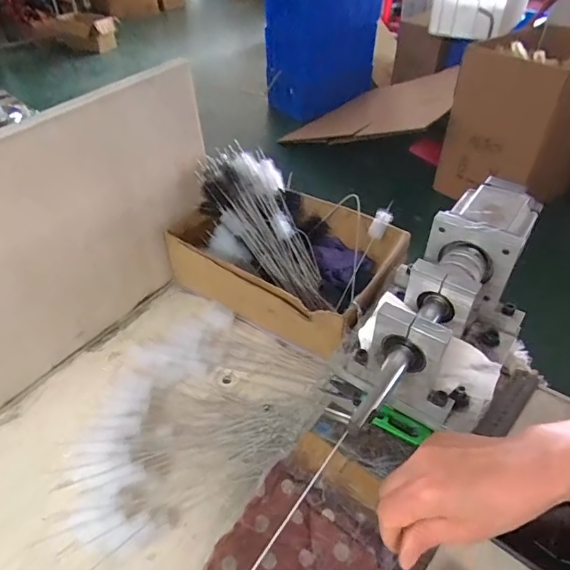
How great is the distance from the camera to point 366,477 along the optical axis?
0.403 meters

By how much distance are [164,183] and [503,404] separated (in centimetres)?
48.3

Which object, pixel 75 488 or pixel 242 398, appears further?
pixel 242 398

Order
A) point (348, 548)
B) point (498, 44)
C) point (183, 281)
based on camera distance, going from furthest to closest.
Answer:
point (498, 44), point (183, 281), point (348, 548)

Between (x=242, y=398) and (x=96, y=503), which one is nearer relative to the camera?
(x=96, y=503)

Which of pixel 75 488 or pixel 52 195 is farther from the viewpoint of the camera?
pixel 52 195

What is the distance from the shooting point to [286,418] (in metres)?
0.499

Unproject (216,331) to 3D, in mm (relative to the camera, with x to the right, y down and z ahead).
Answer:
(-89, 60, 576)

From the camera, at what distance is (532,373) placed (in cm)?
53.0

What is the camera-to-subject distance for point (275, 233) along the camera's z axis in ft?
2.005

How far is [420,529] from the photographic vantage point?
309mm

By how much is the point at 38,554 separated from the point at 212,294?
0.339 m

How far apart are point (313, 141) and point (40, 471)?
2.287 metres

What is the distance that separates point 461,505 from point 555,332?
1582 millimetres

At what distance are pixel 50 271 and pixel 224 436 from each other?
26.5 centimetres

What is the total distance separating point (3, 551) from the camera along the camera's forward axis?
0.392 meters

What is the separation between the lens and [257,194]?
629 mm

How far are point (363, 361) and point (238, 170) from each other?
1.108 ft

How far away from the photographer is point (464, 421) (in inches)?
16.12

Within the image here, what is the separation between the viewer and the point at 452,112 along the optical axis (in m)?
1.988

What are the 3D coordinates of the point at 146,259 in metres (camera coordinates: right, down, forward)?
(-0.191, -0.035, 0.617)

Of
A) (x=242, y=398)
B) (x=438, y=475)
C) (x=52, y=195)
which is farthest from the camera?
(x=242, y=398)

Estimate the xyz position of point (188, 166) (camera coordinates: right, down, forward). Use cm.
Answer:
(-13.0, -16.0, 60.5)
